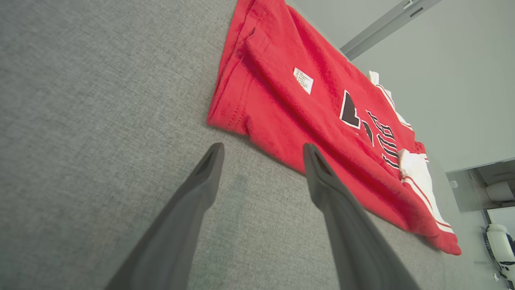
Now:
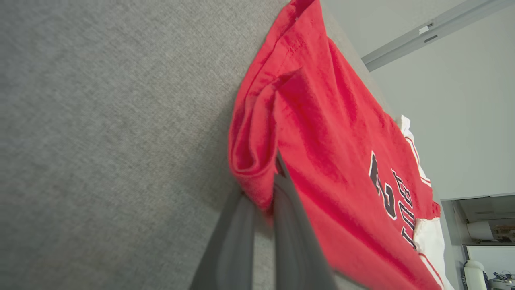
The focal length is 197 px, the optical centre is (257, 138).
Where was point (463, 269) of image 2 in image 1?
[486, 233]
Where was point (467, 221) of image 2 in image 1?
[485, 184]
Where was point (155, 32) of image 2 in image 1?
[84, 108]
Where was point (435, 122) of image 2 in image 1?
[435, 95]
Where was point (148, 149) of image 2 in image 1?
[91, 231]
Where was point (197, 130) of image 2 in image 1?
[142, 197]
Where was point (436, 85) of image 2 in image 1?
[429, 59]
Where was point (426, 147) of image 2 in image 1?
[428, 122]
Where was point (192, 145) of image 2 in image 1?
[137, 214]
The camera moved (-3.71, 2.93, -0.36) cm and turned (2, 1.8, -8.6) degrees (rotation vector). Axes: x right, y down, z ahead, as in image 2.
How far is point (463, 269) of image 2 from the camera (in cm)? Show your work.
In image 1: (486, 233)
Lens distortion: too large to triangulate
Estimated depth ≈ 233.5 cm
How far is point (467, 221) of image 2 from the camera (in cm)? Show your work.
In image 1: (485, 184)
Lens distortion: too large to triangulate
Estimated depth ≈ 356.3 cm
